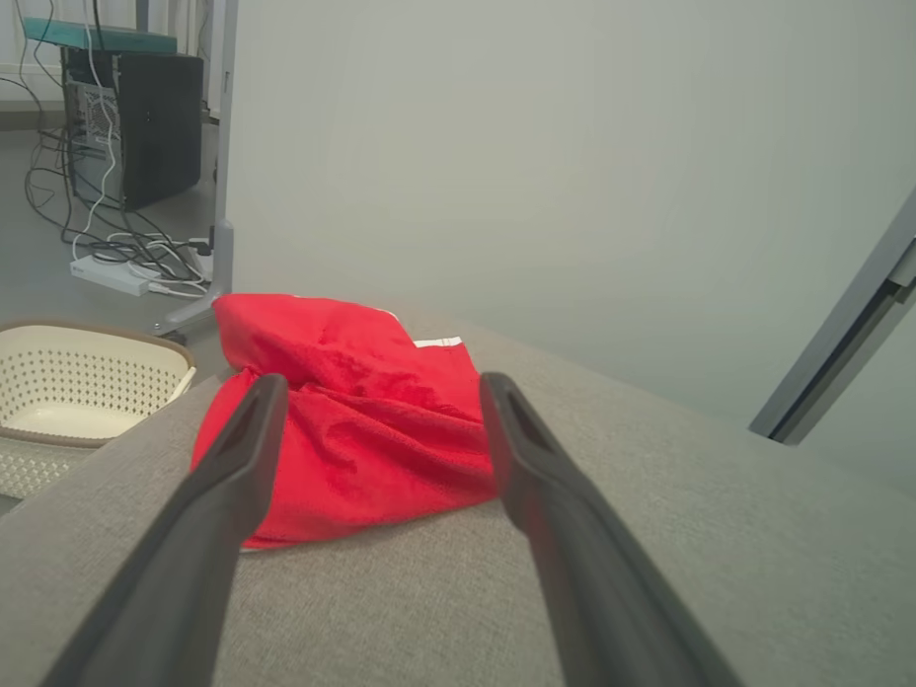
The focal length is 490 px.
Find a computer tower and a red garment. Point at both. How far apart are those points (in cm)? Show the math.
Computer tower: at (140, 101), depth ≈ 122.2 cm
Red garment: at (382, 453), depth ≈ 25.8 cm
Difference across the image ≈ 94.0 cm
Depth difference = 122.2 - 25.8 = 96.4 cm
Distance = sqrt(difference across the image^2 + depth difference^2) = sqrt(94.0^2 + 96.4^2) = 134.6 cm
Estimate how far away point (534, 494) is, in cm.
7.6
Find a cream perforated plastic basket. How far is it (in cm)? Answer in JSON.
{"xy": [61, 382], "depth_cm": 72.9}
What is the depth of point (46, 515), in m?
0.24
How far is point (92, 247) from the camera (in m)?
1.24
